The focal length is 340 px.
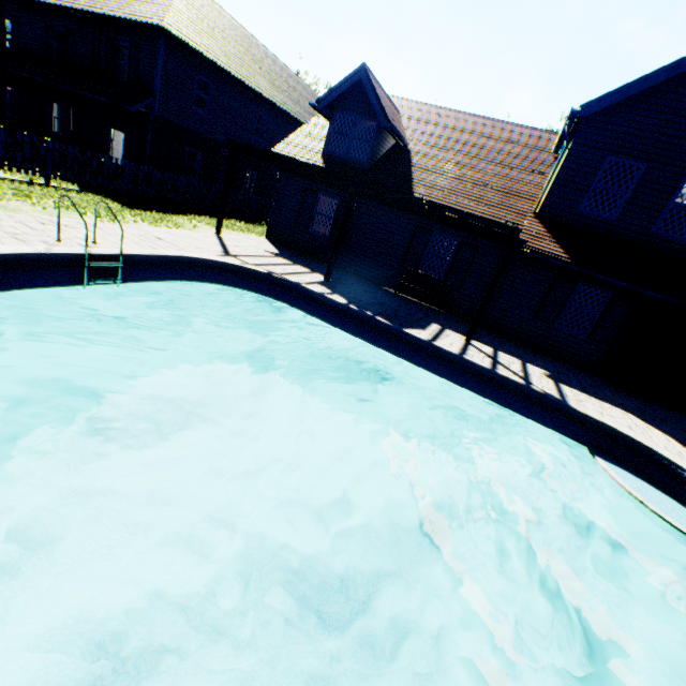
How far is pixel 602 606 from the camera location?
5.20 metres

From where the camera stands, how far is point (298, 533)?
5523 millimetres

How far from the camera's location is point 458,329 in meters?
11.0

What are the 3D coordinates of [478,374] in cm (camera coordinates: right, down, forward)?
(322, 75, 814)

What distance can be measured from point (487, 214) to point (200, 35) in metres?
18.2

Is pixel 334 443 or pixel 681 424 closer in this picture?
pixel 334 443

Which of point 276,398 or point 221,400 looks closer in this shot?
point 221,400

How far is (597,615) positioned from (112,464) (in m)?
7.77

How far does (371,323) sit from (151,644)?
7.08 metres

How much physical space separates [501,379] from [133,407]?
7957mm

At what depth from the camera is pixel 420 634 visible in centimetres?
472

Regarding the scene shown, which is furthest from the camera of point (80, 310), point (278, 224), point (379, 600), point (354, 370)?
point (278, 224)

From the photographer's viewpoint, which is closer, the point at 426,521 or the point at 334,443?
the point at 426,521

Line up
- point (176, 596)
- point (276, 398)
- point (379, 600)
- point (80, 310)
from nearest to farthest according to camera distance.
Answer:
point (176, 596)
point (379, 600)
point (80, 310)
point (276, 398)

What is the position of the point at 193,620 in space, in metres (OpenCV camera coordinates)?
(-1.77, 3.28, 4.06)

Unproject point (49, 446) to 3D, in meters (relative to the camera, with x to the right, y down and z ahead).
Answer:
(-4.73, 1.67, 5.54)

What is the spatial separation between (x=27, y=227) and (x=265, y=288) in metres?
5.17

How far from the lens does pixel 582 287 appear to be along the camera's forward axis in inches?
444

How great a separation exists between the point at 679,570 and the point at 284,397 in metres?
7.87

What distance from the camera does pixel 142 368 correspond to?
8.16 m

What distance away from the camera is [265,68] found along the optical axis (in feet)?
79.6

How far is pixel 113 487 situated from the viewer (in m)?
5.25

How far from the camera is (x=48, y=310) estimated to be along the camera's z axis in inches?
258
